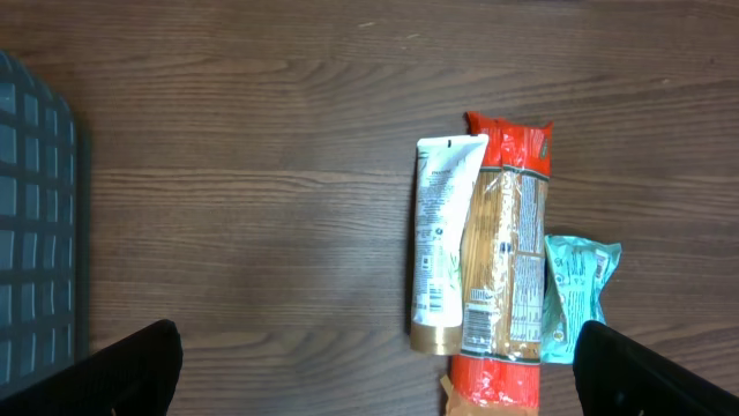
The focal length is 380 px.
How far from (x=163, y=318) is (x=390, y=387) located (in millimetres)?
233

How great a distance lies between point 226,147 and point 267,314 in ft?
0.58

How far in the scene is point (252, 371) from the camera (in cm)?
36.4

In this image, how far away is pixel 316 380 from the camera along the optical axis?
36.8cm

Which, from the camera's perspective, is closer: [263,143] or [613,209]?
[263,143]

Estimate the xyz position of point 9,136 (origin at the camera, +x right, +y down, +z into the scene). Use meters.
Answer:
(-0.258, -0.051, 0.264)

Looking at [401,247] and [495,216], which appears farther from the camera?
[401,247]

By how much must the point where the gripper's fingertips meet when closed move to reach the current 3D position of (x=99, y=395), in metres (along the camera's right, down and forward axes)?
(-0.048, 0.000, -0.028)

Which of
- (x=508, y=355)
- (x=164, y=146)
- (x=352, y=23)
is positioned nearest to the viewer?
(x=508, y=355)

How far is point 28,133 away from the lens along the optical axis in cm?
28.5

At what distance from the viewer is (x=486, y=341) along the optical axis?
13.93 inches

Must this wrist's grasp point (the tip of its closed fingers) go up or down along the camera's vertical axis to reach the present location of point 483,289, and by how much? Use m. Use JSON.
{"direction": "down", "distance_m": 0.043}

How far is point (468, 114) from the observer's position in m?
0.41

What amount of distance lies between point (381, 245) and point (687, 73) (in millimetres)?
424

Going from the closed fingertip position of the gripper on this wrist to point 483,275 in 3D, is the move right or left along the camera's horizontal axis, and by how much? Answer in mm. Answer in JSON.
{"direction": "right", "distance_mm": 108}

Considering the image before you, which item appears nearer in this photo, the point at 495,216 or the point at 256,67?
the point at 495,216

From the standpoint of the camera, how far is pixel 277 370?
14.42 inches

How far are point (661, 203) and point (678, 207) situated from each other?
2.2 cm

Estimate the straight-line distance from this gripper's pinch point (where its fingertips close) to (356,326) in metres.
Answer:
0.29

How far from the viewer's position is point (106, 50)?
387mm

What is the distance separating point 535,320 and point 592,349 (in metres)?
0.31

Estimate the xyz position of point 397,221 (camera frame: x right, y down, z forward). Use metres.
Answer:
(0.027, 0.013, 0.393)

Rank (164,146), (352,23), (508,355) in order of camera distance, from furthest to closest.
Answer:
(352,23)
(164,146)
(508,355)

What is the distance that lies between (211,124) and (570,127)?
394mm

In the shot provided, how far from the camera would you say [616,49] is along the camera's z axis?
44.1 cm

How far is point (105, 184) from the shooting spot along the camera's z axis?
371mm

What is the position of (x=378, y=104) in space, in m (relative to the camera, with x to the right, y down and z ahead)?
(0.006, -0.113, 0.406)
